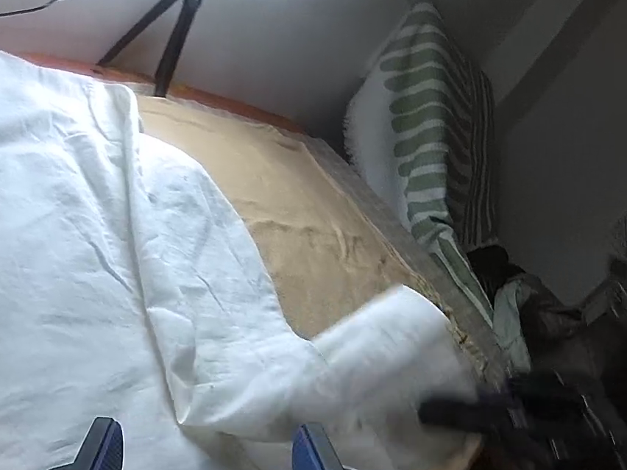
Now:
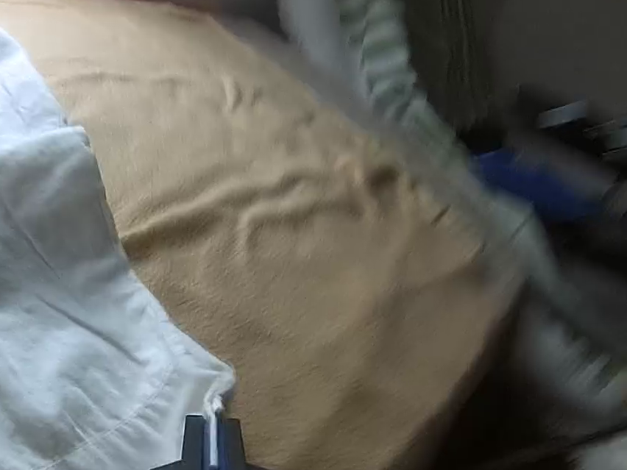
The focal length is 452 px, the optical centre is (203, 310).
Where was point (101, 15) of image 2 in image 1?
[240, 145]
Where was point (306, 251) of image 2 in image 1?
hidden
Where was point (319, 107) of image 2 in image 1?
[386, 249]
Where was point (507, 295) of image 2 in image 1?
hidden
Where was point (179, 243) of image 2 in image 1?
hidden
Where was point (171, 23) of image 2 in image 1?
[283, 155]
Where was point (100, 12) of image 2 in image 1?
[239, 141]
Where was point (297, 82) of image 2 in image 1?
[368, 219]
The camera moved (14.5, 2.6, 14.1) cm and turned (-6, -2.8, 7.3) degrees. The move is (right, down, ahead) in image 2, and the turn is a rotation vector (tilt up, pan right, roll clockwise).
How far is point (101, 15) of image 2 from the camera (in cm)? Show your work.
In image 1: (240, 145)
Lens distortion: too large to triangulate
Depth ~ 37.3 cm
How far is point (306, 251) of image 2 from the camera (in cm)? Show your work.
In image 1: hidden, so can't triangulate
Depth ~ 23.4 cm
